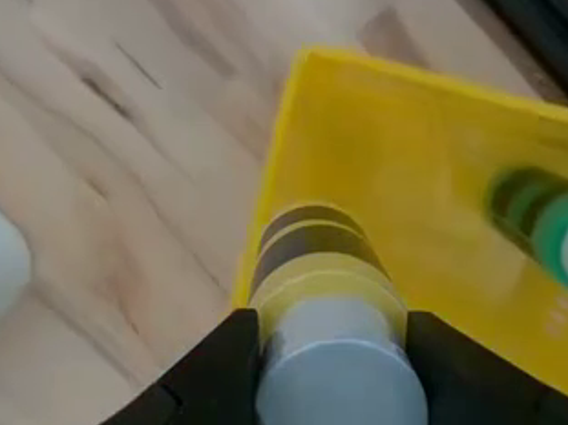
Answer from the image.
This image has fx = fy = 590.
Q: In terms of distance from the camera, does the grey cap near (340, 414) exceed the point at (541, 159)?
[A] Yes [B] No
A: B
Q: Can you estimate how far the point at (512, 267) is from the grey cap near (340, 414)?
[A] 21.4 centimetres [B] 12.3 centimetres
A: A
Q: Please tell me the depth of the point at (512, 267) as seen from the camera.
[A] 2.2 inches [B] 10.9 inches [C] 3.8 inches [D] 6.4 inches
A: B
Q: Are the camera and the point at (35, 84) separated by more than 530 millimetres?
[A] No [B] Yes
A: A
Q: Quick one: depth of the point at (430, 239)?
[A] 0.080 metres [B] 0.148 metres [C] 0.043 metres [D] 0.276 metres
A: D
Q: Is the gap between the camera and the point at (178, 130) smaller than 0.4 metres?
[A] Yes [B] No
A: A
